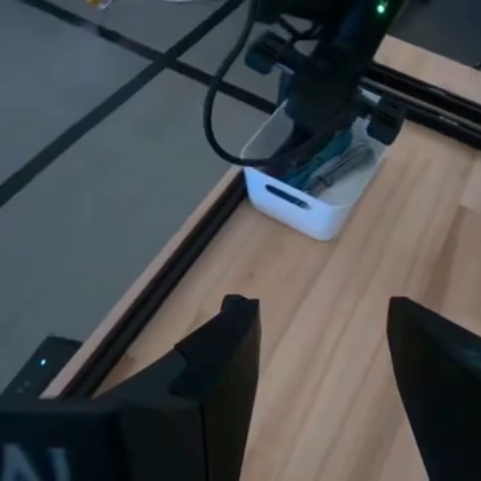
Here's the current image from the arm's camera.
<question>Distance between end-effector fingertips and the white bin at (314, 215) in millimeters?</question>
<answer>382 mm.</answer>
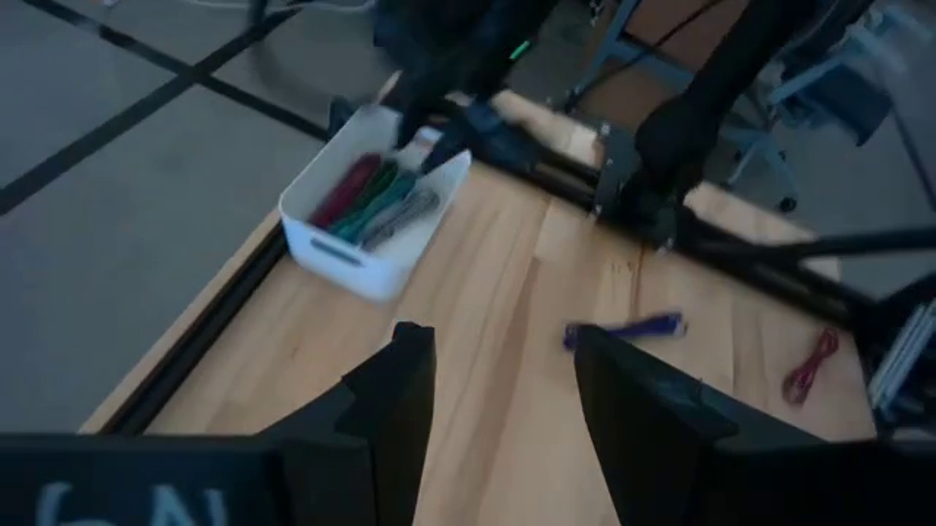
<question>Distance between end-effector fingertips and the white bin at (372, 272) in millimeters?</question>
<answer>354 mm.</answer>
